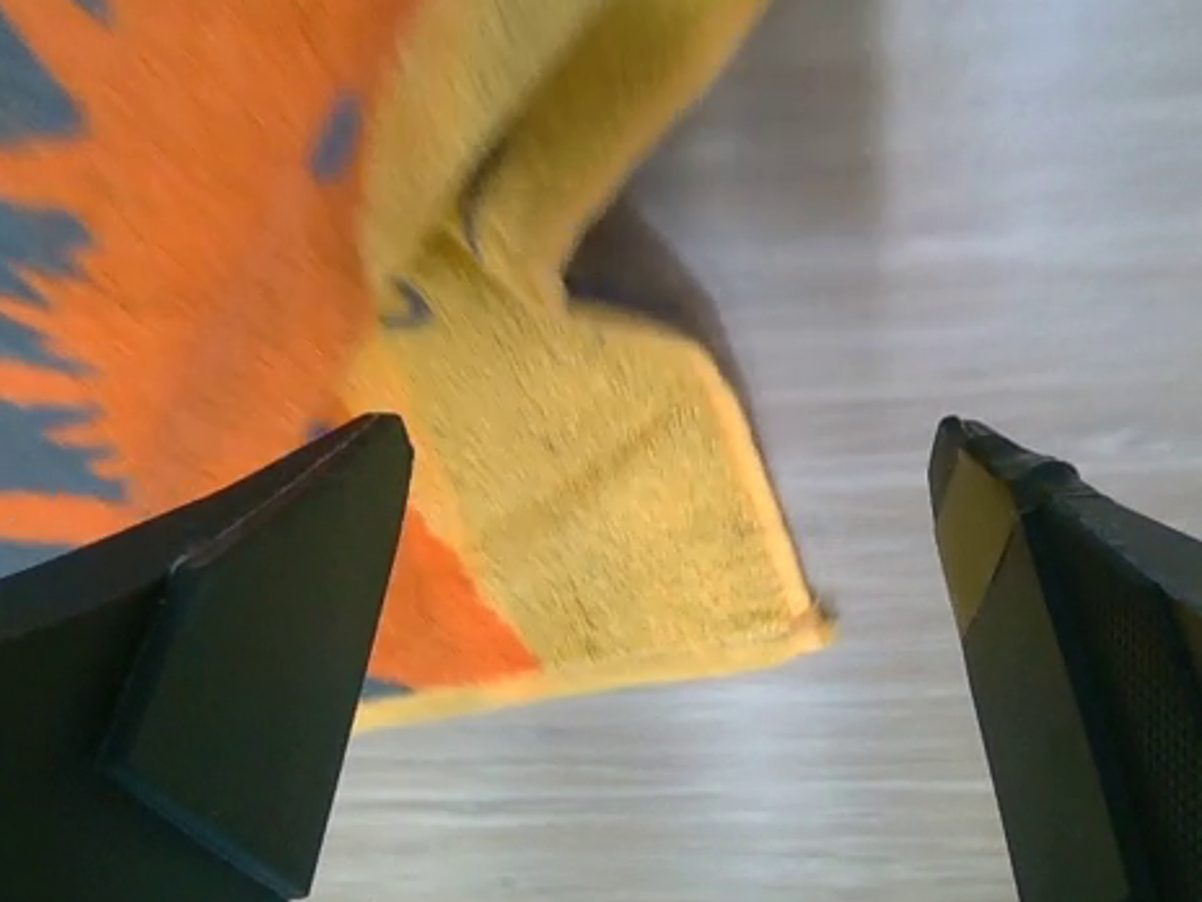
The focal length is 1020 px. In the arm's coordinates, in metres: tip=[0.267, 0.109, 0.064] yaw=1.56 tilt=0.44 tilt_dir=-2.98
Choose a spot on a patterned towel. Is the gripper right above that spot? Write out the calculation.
Patterned towel: pixel (278, 14)
Where the gripper would land: (692, 284)
Error right in the image ≈ -0.075 m
Error up in the image ≈ 0.051 m
Image right, in the arm's axes = (cos(yaw), sin(yaw)) = (cos(1.56), sin(1.56)) = (0.011, 1.000)
Image up, in the arm's axes = (-sin(yaw), cos(yaw)) = (-1.000, 0.011)
Move = error right × image right + error up × image up = -0.075 × (0.011, 1.000) + 0.051 × (-1.000, 0.011) = (-0.052, -0.074) m
New position = tip + move = (0.267, 0.109) + (-0.052, -0.074) = (0.215, 0.035) m
Length of the move = √((-0.052)² + (-0.074)²) = 0.090 m
Lined up (within 0.02 m)? 0.090 ≥ 0.02, so no
